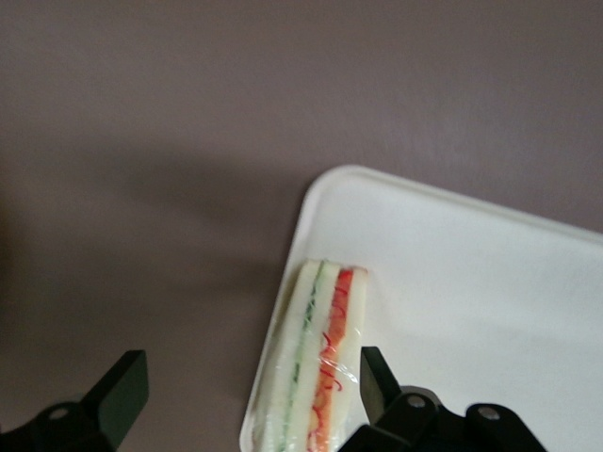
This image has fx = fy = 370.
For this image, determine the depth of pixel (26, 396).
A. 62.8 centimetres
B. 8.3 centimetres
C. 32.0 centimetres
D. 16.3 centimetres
C
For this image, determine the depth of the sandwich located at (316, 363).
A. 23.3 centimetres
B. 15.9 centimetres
A
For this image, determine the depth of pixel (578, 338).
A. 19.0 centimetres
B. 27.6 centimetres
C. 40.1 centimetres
B
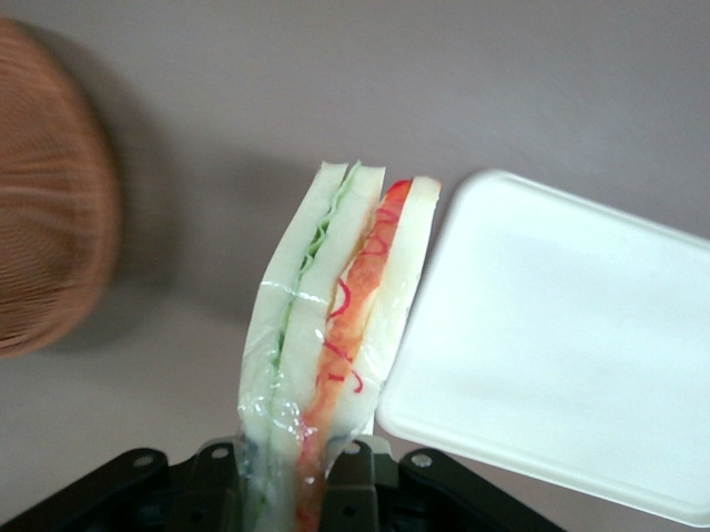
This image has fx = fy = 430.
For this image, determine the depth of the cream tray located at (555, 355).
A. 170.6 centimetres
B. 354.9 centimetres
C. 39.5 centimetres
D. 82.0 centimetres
C
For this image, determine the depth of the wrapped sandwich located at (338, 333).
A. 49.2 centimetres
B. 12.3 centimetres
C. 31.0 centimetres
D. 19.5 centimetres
B
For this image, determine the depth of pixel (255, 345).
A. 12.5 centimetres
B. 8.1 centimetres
A
